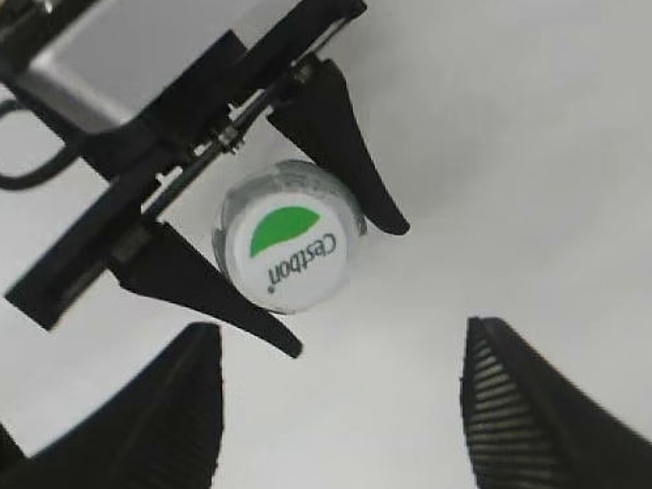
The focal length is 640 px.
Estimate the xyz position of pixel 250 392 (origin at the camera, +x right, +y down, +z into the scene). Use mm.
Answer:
(-42, 82, 359)

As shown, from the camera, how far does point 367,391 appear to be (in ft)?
1.173

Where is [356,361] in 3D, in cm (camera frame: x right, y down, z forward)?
(1.7, 6.5, 35.7)

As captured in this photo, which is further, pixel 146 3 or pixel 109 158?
pixel 109 158

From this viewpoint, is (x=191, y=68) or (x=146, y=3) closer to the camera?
(x=146, y=3)

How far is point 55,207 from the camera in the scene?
35.2cm

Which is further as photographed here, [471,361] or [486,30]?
[486,30]

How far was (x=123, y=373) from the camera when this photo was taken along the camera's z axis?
1.178 ft

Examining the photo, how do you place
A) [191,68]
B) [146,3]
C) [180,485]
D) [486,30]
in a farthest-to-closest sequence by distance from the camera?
[486,30] → [191,68] → [146,3] → [180,485]

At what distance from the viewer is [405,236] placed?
35.2 cm

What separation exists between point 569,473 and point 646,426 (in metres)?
0.328

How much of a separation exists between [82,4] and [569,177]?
0.282m

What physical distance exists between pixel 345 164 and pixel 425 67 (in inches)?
5.48

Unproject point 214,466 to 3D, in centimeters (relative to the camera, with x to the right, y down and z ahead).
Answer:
(-1.9, 3.9, 11.4)

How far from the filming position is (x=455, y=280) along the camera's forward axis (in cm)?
35.3

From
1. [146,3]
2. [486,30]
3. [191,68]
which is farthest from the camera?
[486,30]

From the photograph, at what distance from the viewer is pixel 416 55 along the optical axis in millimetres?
345

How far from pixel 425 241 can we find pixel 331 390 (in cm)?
9.8

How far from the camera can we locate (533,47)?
1.130 feet

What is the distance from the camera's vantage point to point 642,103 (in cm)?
34.5

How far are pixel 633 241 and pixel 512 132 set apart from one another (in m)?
0.090

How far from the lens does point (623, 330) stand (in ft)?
1.152

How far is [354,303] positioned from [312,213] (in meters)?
0.191
